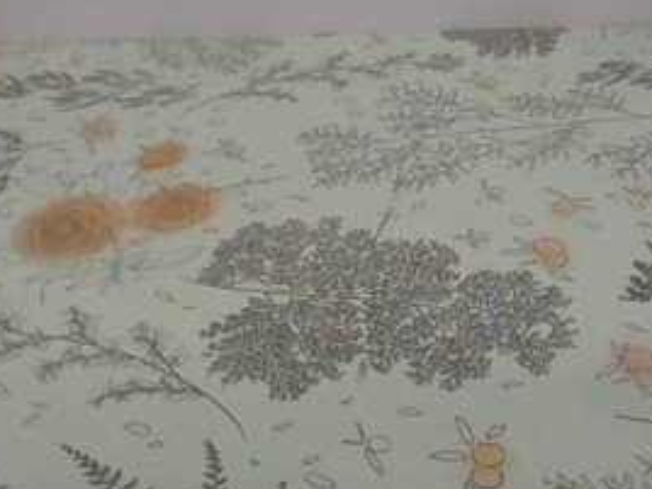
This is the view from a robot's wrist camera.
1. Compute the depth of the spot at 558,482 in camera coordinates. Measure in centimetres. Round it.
29cm
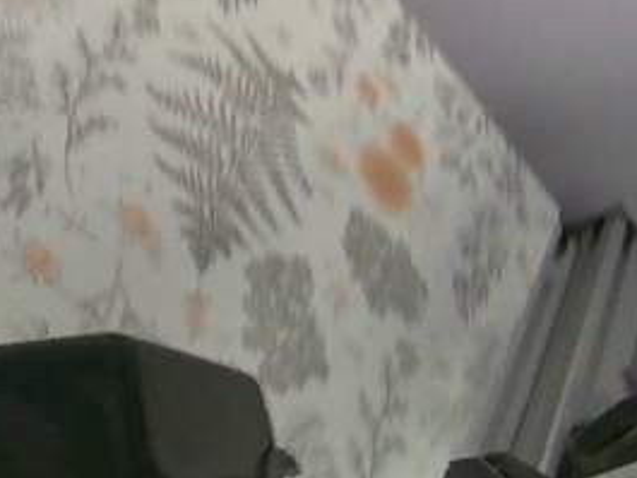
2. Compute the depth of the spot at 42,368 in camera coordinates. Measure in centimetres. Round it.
14cm
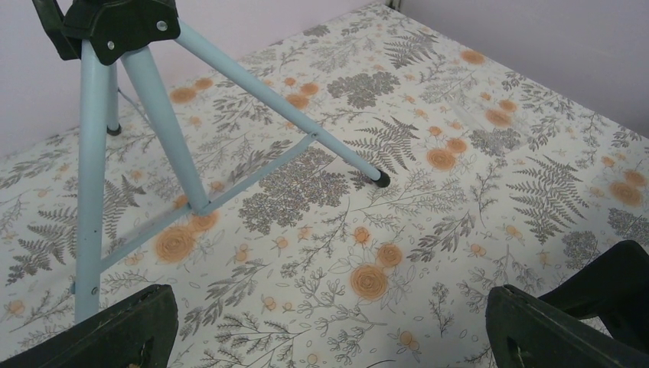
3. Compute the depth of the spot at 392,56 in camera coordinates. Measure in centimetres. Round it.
62cm
